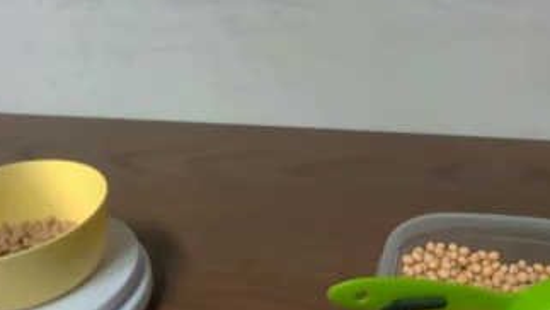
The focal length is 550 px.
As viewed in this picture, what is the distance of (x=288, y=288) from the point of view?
38.2cm

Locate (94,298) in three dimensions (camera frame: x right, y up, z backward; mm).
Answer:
(-107, -86, -330)

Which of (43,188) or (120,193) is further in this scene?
(120,193)

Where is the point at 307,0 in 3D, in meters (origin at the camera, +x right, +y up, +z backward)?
(0.034, 0.156, -0.582)

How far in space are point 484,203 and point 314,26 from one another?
0.255 meters

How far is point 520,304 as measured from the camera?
25.2 centimetres

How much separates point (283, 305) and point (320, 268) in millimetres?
48

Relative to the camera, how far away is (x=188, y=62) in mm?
644

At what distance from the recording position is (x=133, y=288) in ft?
1.152

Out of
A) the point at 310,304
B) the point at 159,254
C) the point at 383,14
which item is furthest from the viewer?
the point at 383,14

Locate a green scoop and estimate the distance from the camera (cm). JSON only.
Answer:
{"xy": [486, 309], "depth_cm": 25.4}

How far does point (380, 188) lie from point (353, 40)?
170mm

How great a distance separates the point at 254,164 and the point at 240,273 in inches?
7.09

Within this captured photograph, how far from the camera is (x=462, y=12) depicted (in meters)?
0.545

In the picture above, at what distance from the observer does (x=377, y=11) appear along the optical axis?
56.7 cm

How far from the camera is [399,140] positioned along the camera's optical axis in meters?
0.596

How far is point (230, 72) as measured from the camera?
63.6cm

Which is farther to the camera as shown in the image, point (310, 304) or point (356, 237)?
point (356, 237)
